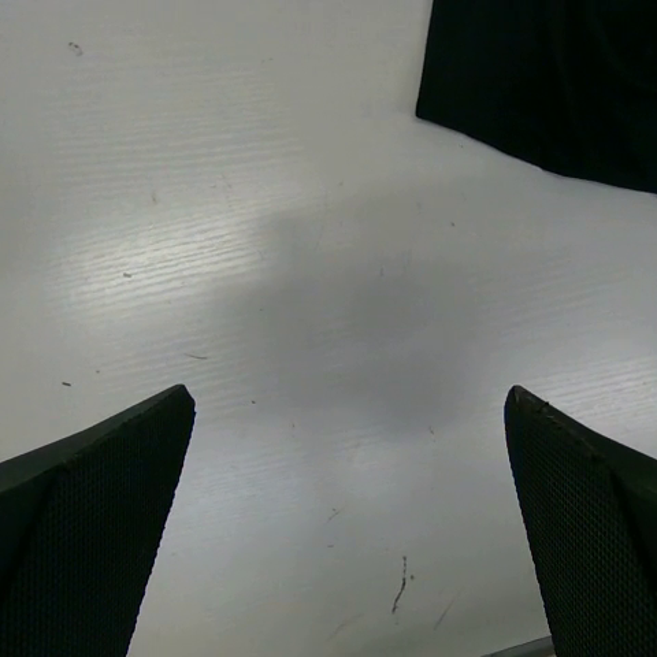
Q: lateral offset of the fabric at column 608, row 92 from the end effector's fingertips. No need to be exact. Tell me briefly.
144 mm to the right.
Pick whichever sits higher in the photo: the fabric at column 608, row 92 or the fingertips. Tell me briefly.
In the photo, the fabric at column 608, row 92 appears higher than the fingertips.
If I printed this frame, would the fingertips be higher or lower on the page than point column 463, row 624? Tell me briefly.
In the frame, the fingertips appear higher than point column 463, row 624.
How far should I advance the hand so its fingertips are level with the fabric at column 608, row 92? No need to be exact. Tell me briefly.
222 mm in the pointing direction.
